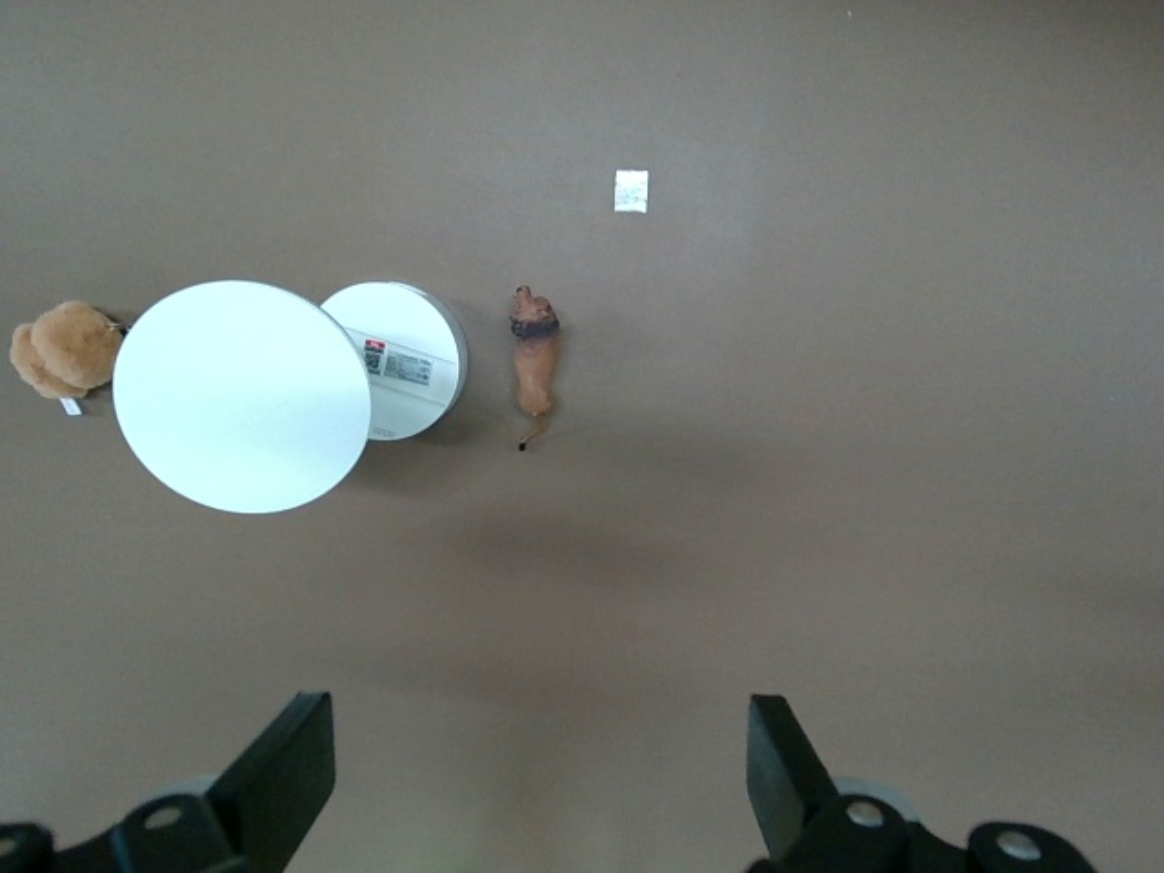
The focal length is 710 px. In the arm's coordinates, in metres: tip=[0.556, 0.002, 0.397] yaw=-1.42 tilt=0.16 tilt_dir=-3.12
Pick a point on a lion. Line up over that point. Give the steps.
Lion: at (535, 362)
Spot straight below the gripper: (584, 399)
Gap right in the picture: about -0.033 m
Gap up in the picture: about 0.036 m
Picture right, in the arm's axes = (cos(yaw), sin(yaw)) = (cos(-1.42), sin(-1.42)) = (0.150, -0.989)
Picture up, in the arm's axes = (-sin(yaw), cos(yaw)) = (0.989, 0.150)
Move = gap right * picture right + gap up * picture up = -0.033 * (0.150, -0.989) + 0.036 * (0.989, 0.150) = (0.031, 0.038) m
Target = tip + move = (0.556, 0.002) + (0.031, 0.038) = (0.587, 0.040) m
Length of the move = sqrt(0.031^2 + 0.038^2) = 0.049 m
Lined up before the move (within 0.02 m)? 0.049 >= 0.02, so no
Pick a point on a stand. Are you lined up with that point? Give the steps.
Stand: at (402, 359)
Spot straight below the gripper: (584, 399)
Gap right in the picture: about -0.135 m
Gap up in the picture: about 0.038 m
Picture right, in the arm's axes = (cos(yaw), sin(yaw)) = (cos(-1.42), sin(-1.42)) = (0.150, -0.989)
Picture up, in the arm's axes = (-sin(yaw), cos(yaw)) = (0.989, 0.150)
Move = gap right * picture right + gap up * picture up = -0.135 * (0.150, -0.989) + 0.038 * (0.989, 0.150) = (0.017, 0.139) m
Target = tip + move = (0.556, 0.002) + (0.017, 0.139) = (0.573, 0.141) m
Length of the move = sqrt(0.017^2 + 0.139^2) = 0.140 m
Lined up (within 0.02 m)? 0.140 >= 0.02, so no
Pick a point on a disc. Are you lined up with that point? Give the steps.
Disc: at (240, 393)
Spot straight below the gripper: (584, 399)
Gap right in the picture: about -0.161 m
Gap up in the picture: about 0.045 m
Picture right, in the arm's axes = (cos(yaw), sin(yaw)) = (cos(-1.42), sin(-1.42)) = (0.150, -0.989)
Picture up, in the arm's axes = (-sin(yaw), cos(yaw)) = (0.989, 0.150)
Move = gap right * picture right + gap up * picture up = -0.161 * (0.150, -0.989) + 0.045 * (0.989, 0.150) = (0.020, 0.166) m
Target = tip + move = (0.556, 0.002) + (0.020, 0.166) = (0.576, 0.168) m
Length of the move = sqrt(0.020^2 + 0.166^2) = 0.167 m
Lined up (within 0.02 m)? 0.167 >= 0.02, so no
